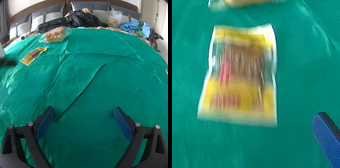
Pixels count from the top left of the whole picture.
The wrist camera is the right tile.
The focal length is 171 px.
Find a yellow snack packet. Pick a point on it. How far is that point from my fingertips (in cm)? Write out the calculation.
Where the fingertips would meet: at (239, 108), depth: about 13.1 cm
Yellow snack packet: at (241, 75), depth: about 15.8 cm
Forward = object depth - fingertip depth = 15.8 - 13.1 = 2.7 cm
Right of the fingertips: about 0.2 cm
Down from the fingertips: about -2.4 cm
Distance = sqrt(forward^2 + right^2 + down^2) = sqrt(2.7^2 + 0.2^2 + (-2.4)^2) = 3.6 cm
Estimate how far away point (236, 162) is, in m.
0.125
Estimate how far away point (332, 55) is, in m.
0.183
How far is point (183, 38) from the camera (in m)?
0.187
